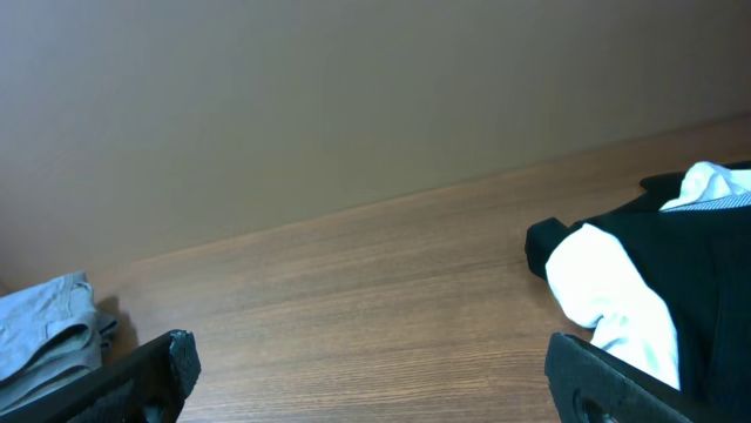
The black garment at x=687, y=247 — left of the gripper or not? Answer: no
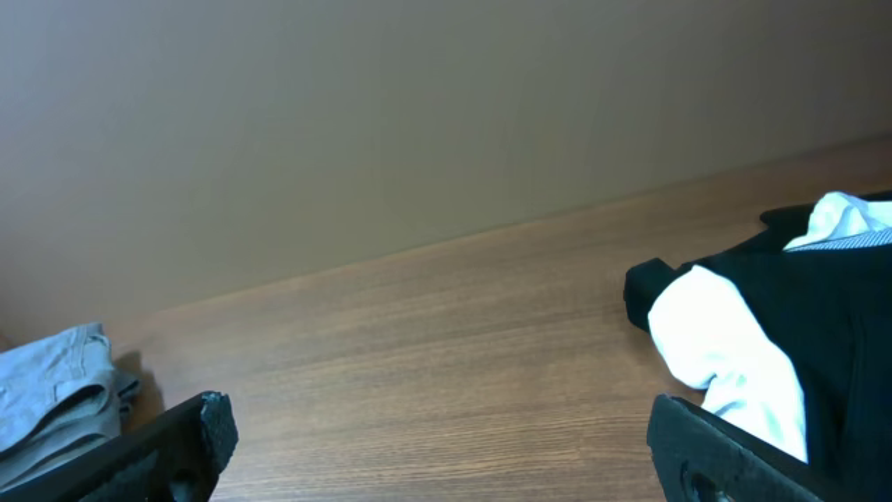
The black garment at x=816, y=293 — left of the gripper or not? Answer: no
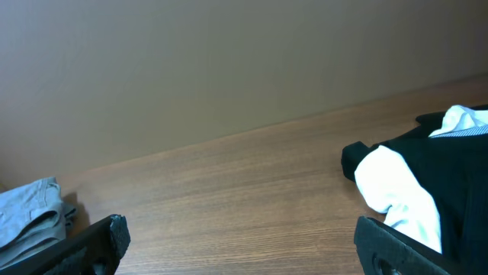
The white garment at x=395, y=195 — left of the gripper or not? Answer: no
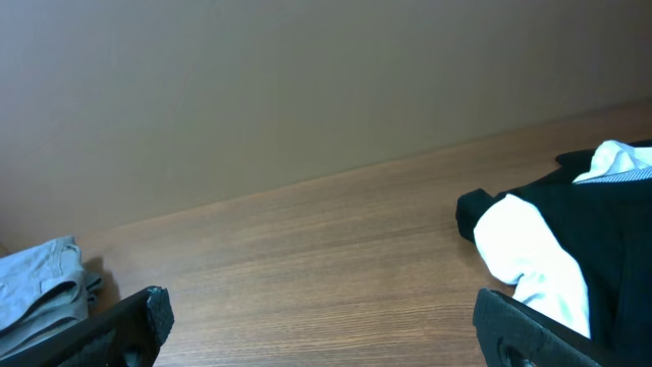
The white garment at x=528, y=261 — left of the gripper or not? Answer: no
